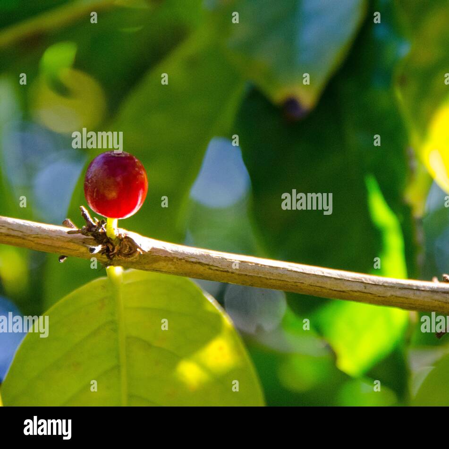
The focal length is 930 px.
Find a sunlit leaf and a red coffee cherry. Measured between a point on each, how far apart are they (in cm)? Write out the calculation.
Sunlit leaf: at (135, 350), depth ≈ 23.2 cm
Red coffee cherry: at (115, 184), depth ≈ 19.0 cm
Difference across the image ≈ 4.0 cm
Depth difference = 23.2 - 19.0 = 4.2 cm
Total distance = √(difference across the image² + depth difference²) = √(4.0² + 4.2²) = 5.8 cm
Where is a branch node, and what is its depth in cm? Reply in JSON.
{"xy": [103, 240], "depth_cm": 18.3}
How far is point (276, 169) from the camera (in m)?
0.254
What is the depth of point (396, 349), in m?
0.232
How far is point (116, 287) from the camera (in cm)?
23.3
